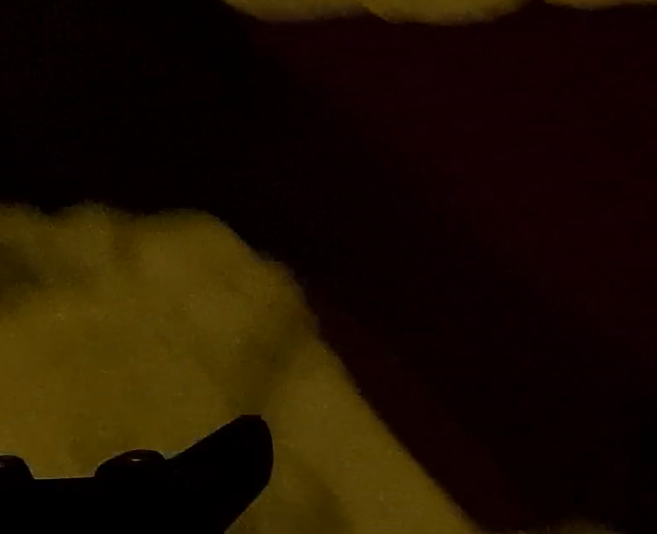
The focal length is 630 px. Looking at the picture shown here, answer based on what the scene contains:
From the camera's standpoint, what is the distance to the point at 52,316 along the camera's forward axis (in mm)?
288

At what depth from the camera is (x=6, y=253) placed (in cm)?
29.3

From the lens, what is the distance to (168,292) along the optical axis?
0.32 m

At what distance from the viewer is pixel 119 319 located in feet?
0.98

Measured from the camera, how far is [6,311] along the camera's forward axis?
0.938 ft

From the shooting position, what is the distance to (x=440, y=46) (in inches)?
20.35

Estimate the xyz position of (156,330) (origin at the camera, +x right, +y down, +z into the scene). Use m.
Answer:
(-0.083, 0.030, 0.295)

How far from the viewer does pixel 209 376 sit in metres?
0.28

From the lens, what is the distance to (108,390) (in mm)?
263

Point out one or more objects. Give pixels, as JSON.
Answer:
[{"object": "large dark red garment", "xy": [565, 234]}]
